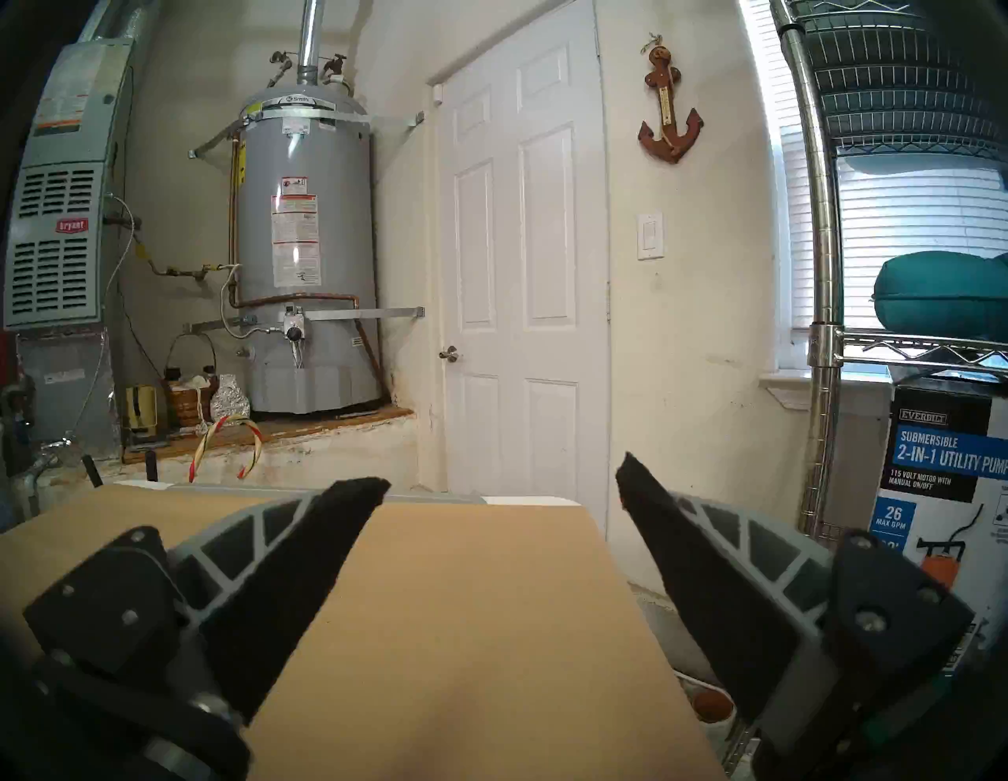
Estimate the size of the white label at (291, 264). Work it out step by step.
True span ≈ 19.1 cm
Endpoints: (273, 265), (319, 264)
Span in the image = √((319 − 273)² + (265 − 264)²) = 46 px
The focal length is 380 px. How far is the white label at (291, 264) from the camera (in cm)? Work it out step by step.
Distance = focal length × true span / span in the image = 380 × 19.1 / 46 = 157.8 cm
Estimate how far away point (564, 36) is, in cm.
105.6
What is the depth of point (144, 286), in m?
1.484
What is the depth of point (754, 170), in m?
0.739
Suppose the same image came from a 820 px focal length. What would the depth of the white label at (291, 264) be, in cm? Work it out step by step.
Distance = focal length × true span / span in the image = 820 × 19.1 / 46 = 340.5 cm
